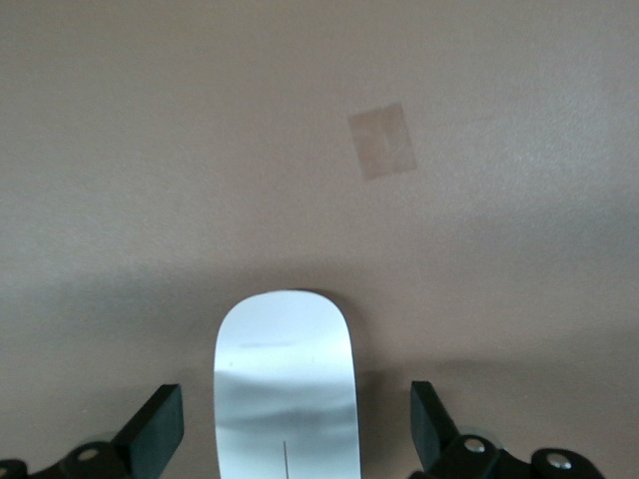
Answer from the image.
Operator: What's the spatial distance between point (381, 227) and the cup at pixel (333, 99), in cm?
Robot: The camera can't see the cup from here.
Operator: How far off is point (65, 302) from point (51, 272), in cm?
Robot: ~1.5 cm
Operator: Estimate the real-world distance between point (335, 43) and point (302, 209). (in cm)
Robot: Just about 7.0 cm.
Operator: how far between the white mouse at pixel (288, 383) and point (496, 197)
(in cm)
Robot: I'd say 11.3 cm.
